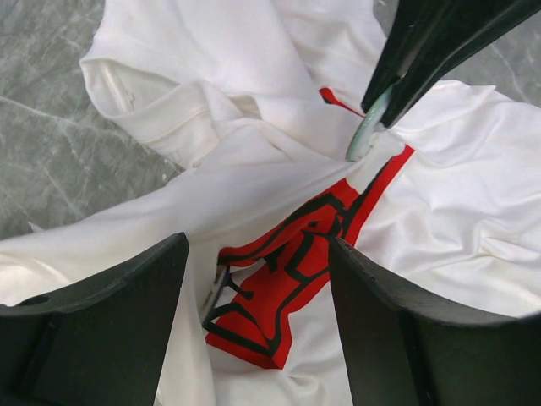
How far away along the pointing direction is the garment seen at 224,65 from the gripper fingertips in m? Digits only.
0.173
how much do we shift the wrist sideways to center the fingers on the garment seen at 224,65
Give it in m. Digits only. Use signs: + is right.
-0.033
